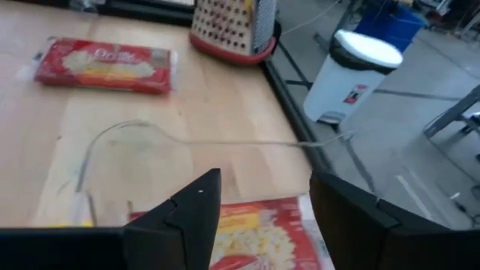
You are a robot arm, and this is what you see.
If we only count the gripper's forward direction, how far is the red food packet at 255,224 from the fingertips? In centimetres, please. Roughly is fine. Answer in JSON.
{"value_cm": 7}
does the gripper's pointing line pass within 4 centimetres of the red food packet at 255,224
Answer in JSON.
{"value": false}
